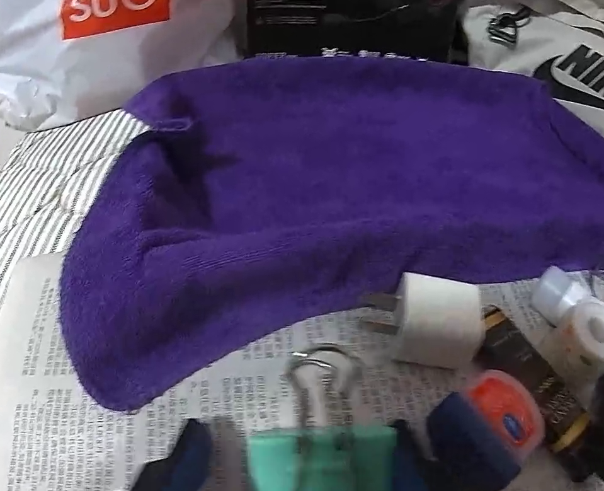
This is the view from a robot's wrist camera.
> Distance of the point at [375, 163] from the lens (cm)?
22.3 centimeters
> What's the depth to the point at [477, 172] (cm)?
22.6 centimeters
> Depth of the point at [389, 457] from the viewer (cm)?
9.7 centimeters
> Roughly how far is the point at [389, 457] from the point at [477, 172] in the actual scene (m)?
0.189 meters
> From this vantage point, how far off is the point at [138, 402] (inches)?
4.6 inches
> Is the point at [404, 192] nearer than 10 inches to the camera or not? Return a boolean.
True
